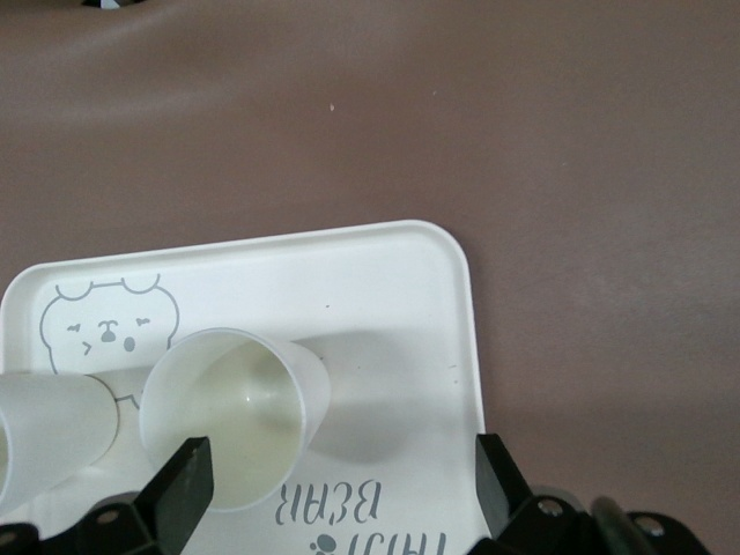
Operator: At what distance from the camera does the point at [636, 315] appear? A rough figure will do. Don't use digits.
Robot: twenty-five centimetres
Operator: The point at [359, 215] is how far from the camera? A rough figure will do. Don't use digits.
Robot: twenty-eight centimetres
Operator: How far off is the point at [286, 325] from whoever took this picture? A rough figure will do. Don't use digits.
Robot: twenty-eight centimetres
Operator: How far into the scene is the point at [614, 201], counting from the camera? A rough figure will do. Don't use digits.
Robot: twenty-five centimetres
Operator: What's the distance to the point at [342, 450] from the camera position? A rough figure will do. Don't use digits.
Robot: twenty-six centimetres
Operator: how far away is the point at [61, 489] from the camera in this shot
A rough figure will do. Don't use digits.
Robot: twenty-nine centimetres
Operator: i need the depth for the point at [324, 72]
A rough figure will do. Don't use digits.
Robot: twenty-nine centimetres
